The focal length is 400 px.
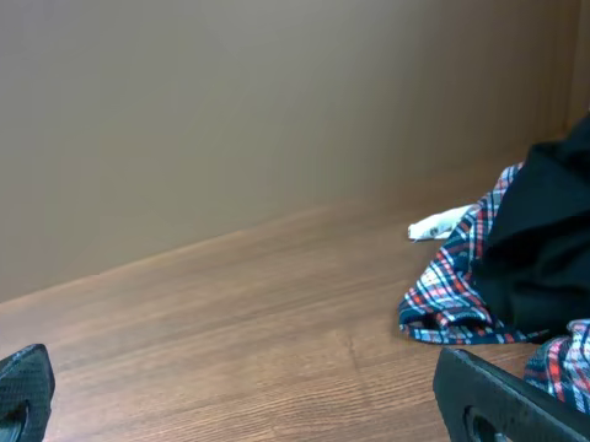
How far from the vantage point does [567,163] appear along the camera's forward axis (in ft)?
1.14

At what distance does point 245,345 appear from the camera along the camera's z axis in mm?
390

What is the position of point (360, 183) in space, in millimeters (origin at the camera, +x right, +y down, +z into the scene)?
(101, -59, 642)

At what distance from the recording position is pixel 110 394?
36.8 centimetres

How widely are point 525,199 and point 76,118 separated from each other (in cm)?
52.8

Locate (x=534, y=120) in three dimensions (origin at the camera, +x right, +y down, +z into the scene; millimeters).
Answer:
(367, -155, 653)

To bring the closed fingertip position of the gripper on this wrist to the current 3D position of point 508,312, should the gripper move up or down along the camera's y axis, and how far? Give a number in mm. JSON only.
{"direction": "down", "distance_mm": 37}

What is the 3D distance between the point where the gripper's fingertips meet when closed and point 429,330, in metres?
0.28

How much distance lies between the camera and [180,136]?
0.56 metres

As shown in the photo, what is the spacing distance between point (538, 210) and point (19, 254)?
2.204 ft

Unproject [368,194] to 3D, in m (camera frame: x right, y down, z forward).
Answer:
(0.111, -0.041, 0.634)

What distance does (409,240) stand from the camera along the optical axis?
1.609 ft

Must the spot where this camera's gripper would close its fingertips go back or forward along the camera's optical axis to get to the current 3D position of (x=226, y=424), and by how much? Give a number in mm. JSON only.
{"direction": "forward", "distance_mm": 218}

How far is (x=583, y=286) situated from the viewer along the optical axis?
0.30 meters

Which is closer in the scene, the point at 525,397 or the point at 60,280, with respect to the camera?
the point at 525,397

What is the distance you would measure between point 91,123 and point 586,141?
0.55 metres

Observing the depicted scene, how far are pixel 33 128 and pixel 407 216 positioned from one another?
0.52 m

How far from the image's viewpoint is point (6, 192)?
0.54 meters

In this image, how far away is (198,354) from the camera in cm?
39.3

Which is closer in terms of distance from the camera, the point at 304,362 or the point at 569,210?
the point at 569,210

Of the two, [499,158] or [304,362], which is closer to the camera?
[304,362]

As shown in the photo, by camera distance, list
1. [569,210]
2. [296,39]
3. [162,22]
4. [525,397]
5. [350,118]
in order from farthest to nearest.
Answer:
[350,118]
[296,39]
[162,22]
[569,210]
[525,397]

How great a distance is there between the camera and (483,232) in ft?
1.27

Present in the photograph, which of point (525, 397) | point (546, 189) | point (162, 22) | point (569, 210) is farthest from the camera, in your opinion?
point (162, 22)

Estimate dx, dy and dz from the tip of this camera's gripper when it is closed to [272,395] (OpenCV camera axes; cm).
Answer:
(-0.9, 11.0, 23.5)

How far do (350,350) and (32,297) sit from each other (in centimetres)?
52.9

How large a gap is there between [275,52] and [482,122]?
1.101ft
